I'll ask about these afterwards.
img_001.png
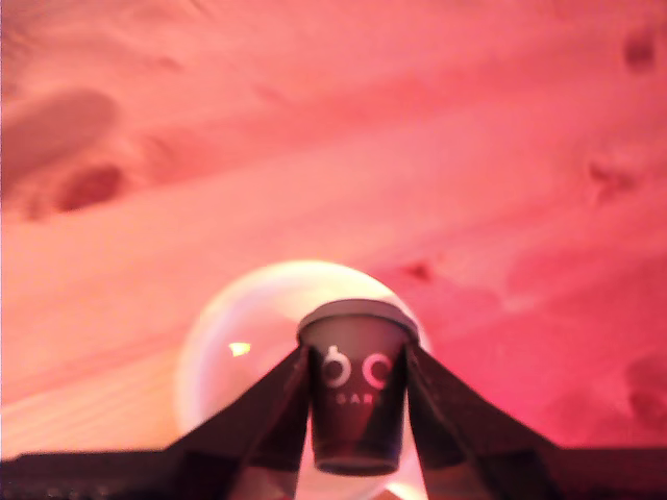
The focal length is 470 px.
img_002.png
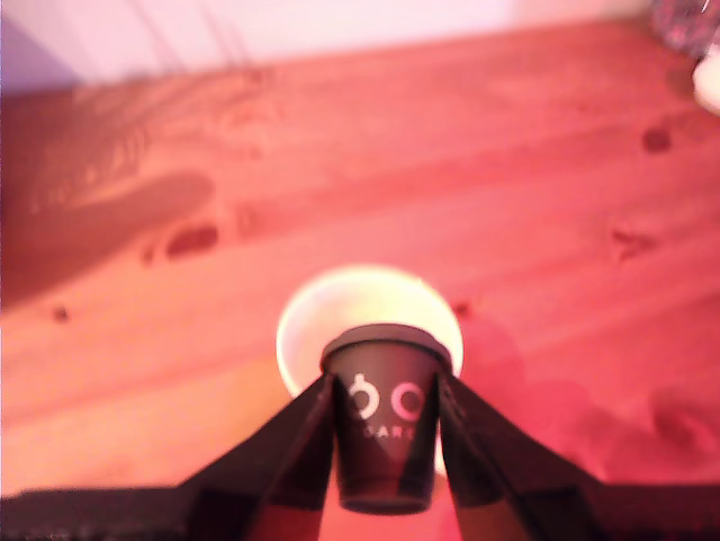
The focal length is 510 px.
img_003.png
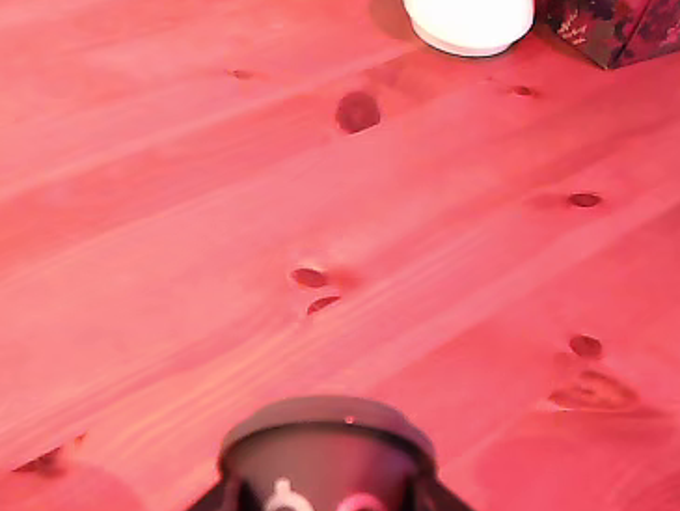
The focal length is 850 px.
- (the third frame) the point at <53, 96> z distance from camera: 46.6 centimetres
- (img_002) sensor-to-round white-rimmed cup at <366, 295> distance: 25.8 centimetres
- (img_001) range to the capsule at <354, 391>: 11.1 centimetres
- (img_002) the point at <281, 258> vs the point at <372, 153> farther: The point at <372, 153>
